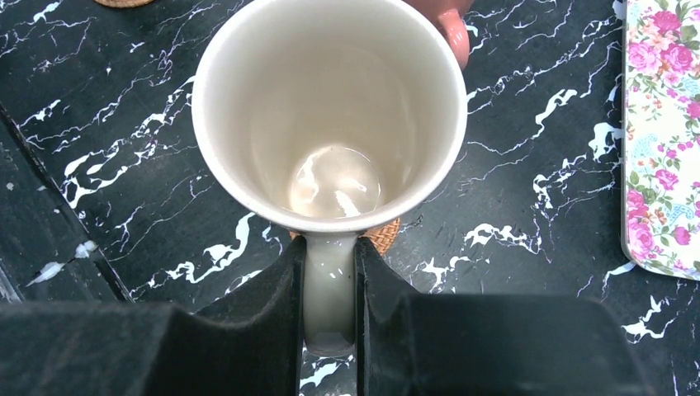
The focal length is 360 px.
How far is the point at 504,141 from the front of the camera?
325 mm

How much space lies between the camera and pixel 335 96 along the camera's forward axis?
6.33 inches

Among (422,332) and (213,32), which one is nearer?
(422,332)

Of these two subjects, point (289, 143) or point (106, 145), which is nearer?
point (289, 143)

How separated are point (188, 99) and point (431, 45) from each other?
28.0cm

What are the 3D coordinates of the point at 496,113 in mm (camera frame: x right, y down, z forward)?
(135, -82, 331)

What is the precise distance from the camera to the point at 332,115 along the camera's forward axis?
16.9cm

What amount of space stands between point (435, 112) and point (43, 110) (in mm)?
382

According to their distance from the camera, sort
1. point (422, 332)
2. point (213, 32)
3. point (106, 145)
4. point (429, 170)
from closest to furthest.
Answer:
1. point (422, 332)
2. point (429, 170)
3. point (106, 145)
4. point (213, 32)

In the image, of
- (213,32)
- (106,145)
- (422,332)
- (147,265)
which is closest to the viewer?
(422,332)

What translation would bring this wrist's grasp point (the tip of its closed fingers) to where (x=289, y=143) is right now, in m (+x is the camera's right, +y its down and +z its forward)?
(-0.021, -0.045, 0.017)

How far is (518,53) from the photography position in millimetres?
344

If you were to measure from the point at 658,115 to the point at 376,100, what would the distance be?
1.055ft

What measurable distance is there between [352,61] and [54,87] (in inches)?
13.61

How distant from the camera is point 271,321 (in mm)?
75

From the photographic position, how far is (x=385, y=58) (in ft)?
0.46

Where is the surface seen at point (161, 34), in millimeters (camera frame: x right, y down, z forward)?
(-187, -165, 349)

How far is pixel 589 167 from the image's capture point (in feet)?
1.05

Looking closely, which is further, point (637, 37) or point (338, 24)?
point (637, 37)

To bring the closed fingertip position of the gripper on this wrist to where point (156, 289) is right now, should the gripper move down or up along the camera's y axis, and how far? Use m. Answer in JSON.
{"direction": "down", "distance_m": 0.056}

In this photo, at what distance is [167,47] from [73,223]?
0.608 feet

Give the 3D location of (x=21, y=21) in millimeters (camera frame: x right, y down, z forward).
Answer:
(-327, -179, 353)

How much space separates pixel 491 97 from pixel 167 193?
1.013ft

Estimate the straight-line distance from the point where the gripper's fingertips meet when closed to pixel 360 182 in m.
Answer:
0.04

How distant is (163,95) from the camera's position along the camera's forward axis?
0.34 metres

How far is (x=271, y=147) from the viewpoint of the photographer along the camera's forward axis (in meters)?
0.16

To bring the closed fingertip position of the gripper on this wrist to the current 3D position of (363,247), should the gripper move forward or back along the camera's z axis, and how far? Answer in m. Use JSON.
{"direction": "back", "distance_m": 0.022}
